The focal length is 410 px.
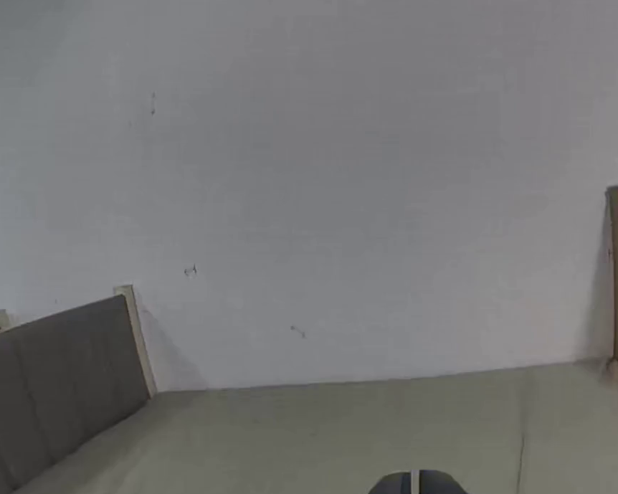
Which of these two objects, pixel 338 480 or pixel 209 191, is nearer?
pixel 338 480

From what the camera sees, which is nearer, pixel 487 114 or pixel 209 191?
pixel 487 114

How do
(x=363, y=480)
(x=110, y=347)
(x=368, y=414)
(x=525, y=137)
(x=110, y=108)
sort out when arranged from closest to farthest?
(x=363, y=480) < (x=368, y=414) < (x=525, y=137) < (x=110, y=347) < (x=110, y=108)

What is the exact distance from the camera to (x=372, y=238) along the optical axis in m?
1.129

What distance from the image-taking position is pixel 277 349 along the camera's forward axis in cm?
123.3

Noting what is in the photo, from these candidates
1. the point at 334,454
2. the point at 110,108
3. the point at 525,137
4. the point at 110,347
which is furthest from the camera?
the point at 110,108

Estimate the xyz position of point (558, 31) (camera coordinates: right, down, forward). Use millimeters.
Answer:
(662, -661, 927)

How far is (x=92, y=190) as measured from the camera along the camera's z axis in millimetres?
1419

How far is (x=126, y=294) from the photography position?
4.419 ft

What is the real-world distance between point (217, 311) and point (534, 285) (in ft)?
3.161

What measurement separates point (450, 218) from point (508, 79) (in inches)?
17.13

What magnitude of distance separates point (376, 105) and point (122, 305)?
102.0 cm

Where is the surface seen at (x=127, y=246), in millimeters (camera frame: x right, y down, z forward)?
(-643, -19, 1379)

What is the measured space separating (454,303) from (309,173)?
55.6 cm

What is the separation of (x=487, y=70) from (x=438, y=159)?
29.7cm

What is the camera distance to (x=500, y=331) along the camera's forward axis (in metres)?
1.030

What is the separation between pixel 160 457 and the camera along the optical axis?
33.36 inches

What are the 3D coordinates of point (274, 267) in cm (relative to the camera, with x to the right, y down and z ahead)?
(-10.2, 5.8, 121.9)

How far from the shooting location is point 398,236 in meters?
1.106

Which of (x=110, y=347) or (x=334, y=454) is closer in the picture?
(x=334, y=454)

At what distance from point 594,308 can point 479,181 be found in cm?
49.7

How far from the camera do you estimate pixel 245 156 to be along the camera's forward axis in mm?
1229

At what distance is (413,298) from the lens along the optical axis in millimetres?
1102
